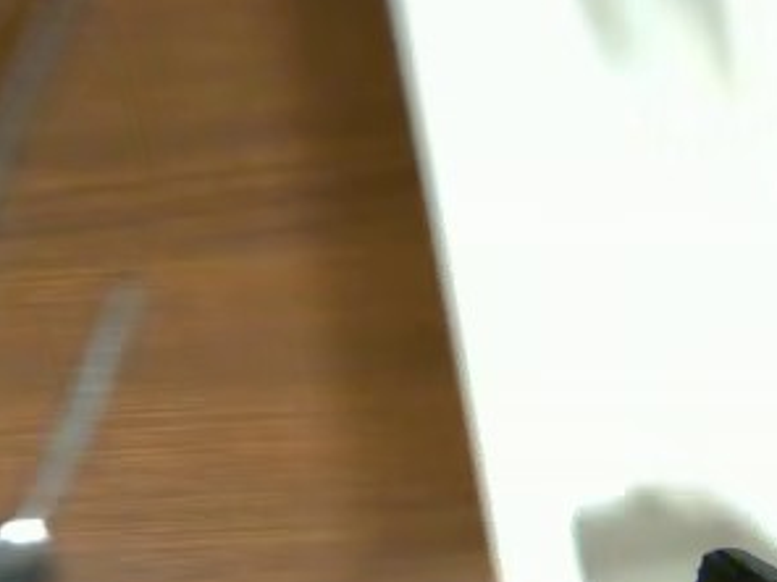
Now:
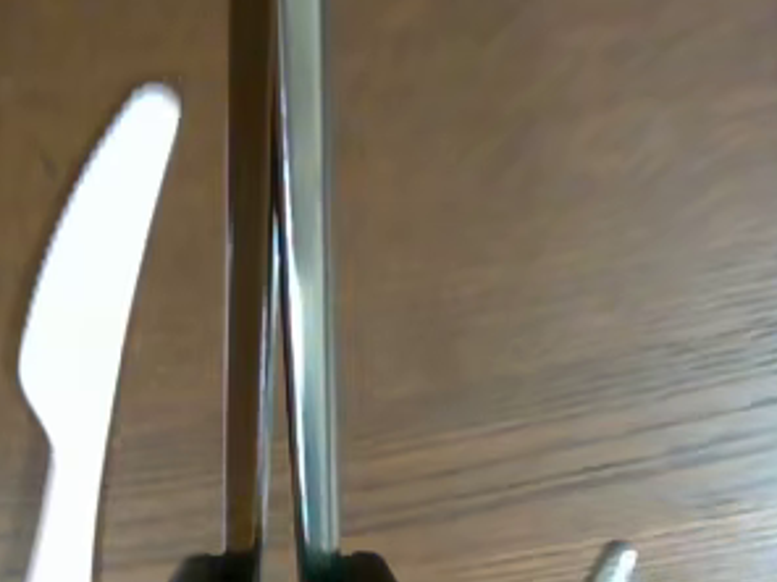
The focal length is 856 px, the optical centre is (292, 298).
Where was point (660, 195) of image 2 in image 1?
[164, 24]
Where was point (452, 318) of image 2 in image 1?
[22, 93]
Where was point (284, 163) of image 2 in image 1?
out of view
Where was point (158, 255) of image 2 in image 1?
out of view
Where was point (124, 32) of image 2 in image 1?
out of view
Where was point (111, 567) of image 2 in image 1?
out of view
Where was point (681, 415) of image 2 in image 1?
[177, 177]
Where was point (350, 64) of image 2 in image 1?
out of view
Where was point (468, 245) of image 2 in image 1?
[37, 46]
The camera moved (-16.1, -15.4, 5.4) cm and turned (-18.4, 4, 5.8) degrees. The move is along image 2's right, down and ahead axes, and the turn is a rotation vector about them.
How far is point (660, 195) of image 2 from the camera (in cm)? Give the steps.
In image 1: (164, 24)
Lens distortion: small
With the camera's turn undone = (164, 24) rotated by (18.4, -4, -5.8) degrees = (25, -313)
Parallax in x = 25 - 660 = -635 px
Pixels from centre = 25 - 292 = -267 px
Depth = (focal length * move right - pixels from centre * move ahead) / parallax = (856 * (-16.1) - (-267) * 5.4) / (-635) = (-13781.6 - (-1441.8)) / (-635) = -12339.8 / (-635) = 19.4 cm
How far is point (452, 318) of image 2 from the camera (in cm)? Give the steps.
In image 1: (22, 93)
Lens distortion: small
With the camera's turn undone = (22, 93) rotated by (18.4, -4, -5.8) degrees = (-128, -206)
Parallax in x = -128 - 452 = -580 px
Pixels from centre = -128 - 292 = -420 px
Depth = (focal length * move right - pixels from centre * move ahead) / parallax = (856 * (-16.1) - (-420) * 5.4) / (-580) = (-13781.6 - (-2268)) / (-580) = -11513.6 / (-580) = 19.9 cm
